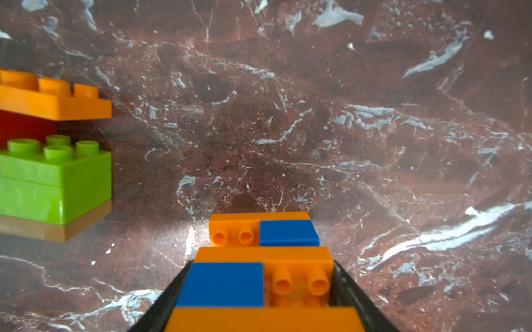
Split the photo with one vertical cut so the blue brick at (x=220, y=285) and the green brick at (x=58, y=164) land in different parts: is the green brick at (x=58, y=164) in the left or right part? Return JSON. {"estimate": "left"}
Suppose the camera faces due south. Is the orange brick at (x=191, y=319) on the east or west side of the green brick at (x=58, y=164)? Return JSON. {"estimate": "west"}
